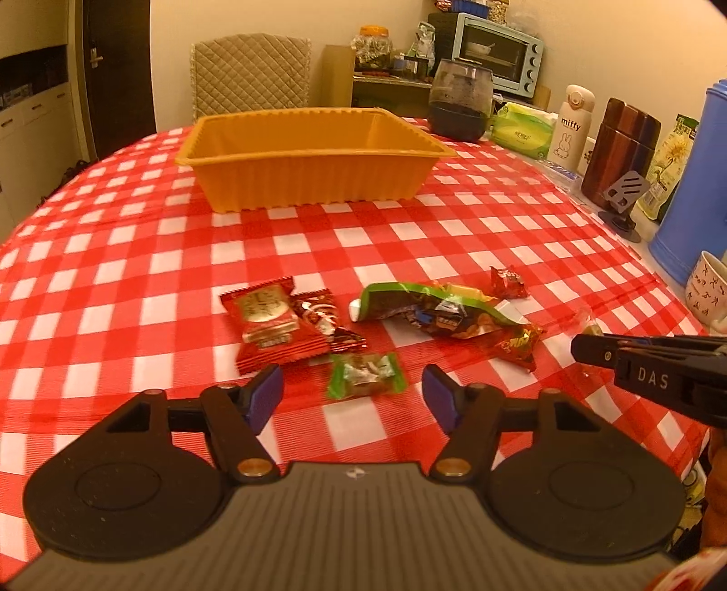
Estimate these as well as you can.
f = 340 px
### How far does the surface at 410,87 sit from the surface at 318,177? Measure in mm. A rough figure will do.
approximately 1359 millimetres

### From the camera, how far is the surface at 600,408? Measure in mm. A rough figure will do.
approximately 179 millimetres

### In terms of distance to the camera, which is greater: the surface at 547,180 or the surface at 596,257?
the surface at 547,180

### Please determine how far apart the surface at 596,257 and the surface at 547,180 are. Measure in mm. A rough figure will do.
approximately 209 millimetres

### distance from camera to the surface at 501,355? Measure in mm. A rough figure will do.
approximately 207 millimetres

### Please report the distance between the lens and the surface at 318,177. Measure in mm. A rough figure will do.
approximately 309 millimetres

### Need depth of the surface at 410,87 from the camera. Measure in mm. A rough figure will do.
approximately 1357 millimetres

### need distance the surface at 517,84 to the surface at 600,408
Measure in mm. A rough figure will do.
approximately 1482 millimetres

